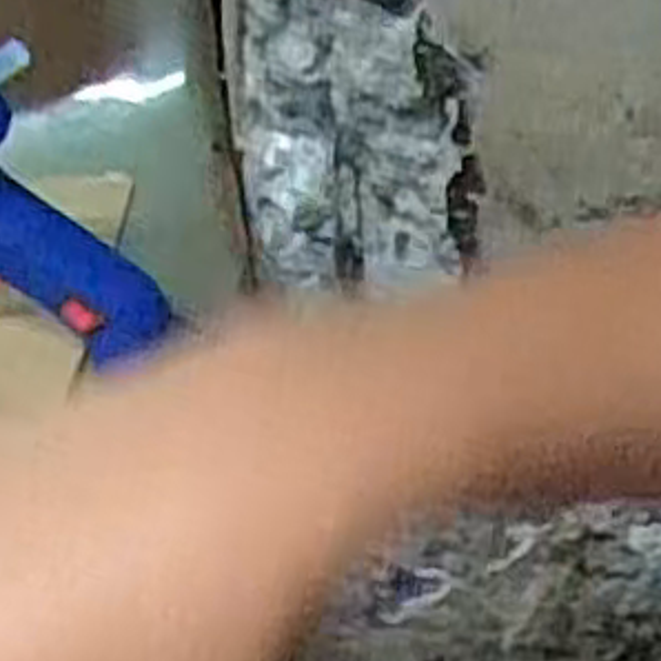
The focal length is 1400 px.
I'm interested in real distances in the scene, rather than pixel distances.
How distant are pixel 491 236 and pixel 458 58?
6.6 cm

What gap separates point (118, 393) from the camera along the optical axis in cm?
25.4

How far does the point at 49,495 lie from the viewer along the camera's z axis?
0.240 metres

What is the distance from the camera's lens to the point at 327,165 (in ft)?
1.652

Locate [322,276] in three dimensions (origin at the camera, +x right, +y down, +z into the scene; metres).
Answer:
(-0.003, -0.021, 0.537)

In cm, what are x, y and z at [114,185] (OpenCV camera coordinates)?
(-7.7, -5.3, 51.5)

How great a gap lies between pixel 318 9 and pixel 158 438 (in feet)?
0.738

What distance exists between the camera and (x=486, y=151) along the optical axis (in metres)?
0.431

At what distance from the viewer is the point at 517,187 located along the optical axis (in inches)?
17.35

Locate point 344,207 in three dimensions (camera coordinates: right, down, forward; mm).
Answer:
(5, -44, 505)

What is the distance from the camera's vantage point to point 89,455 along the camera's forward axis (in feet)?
0.803

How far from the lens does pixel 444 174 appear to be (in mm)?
441

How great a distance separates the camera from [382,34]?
414mm

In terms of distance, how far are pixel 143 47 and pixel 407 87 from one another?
0.908 feet

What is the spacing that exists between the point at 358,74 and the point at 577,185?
7.8 centimetres

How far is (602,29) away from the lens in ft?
1.333
